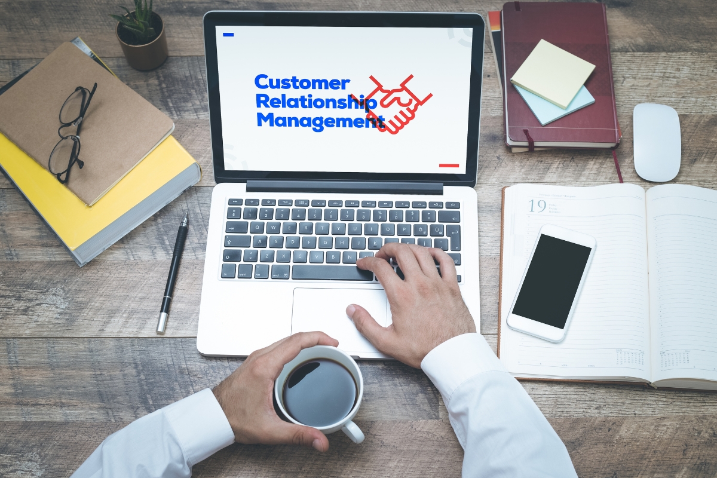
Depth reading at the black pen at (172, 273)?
0.732 m.
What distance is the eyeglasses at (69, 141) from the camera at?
0.751 m.
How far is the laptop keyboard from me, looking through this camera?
0.730 m.
